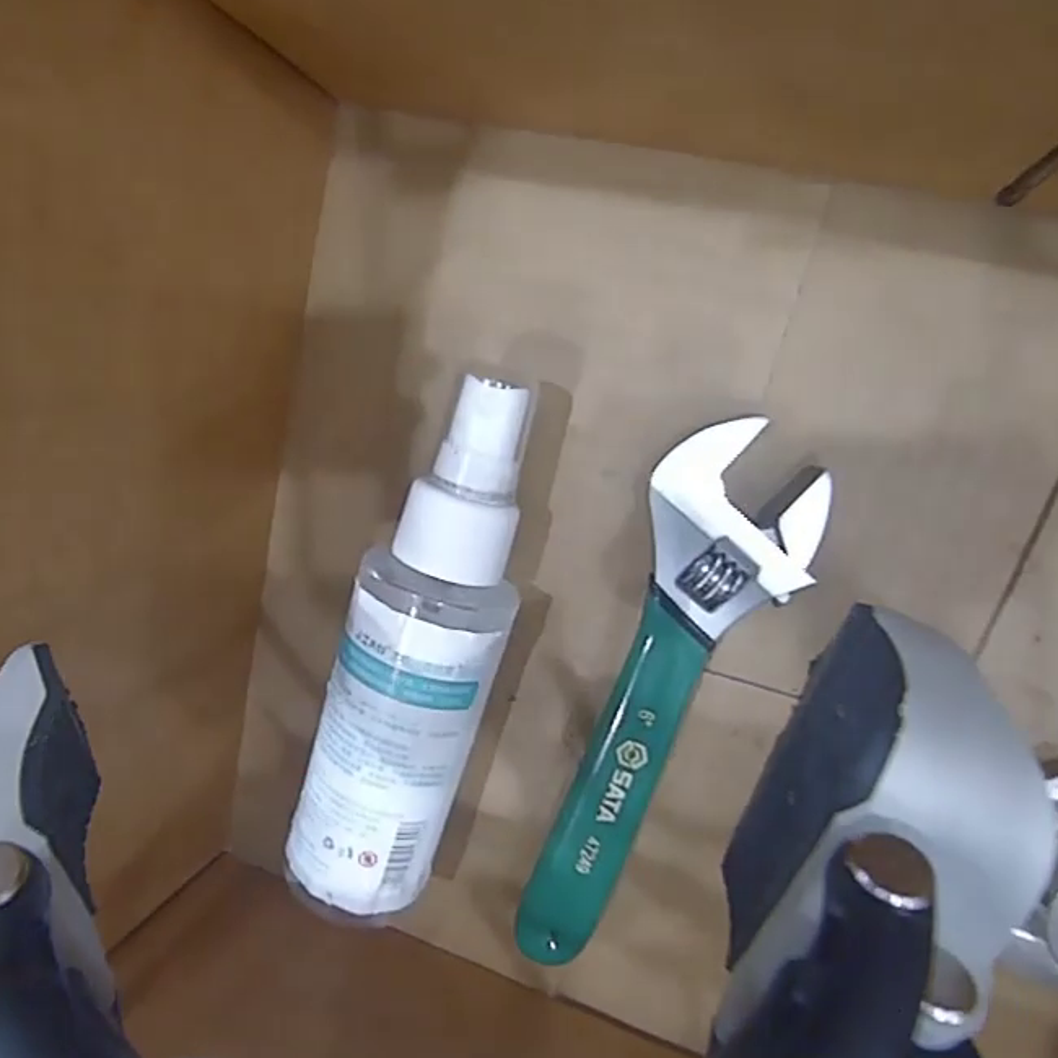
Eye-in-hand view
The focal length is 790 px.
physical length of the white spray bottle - 13.3 cm
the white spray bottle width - 3.5 cm
